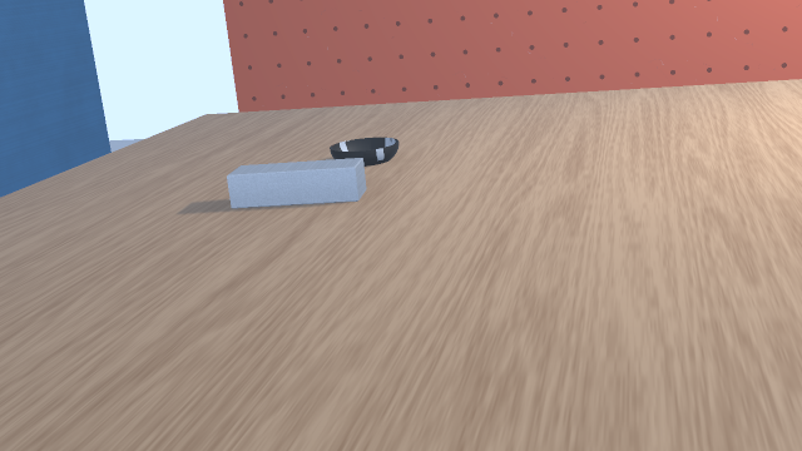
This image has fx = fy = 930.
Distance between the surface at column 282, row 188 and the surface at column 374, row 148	192 mm
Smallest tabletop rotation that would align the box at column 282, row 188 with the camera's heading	81 deg
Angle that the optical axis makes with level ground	16 deg
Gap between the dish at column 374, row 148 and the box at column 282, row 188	87 mm
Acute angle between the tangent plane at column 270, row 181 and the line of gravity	0 deg
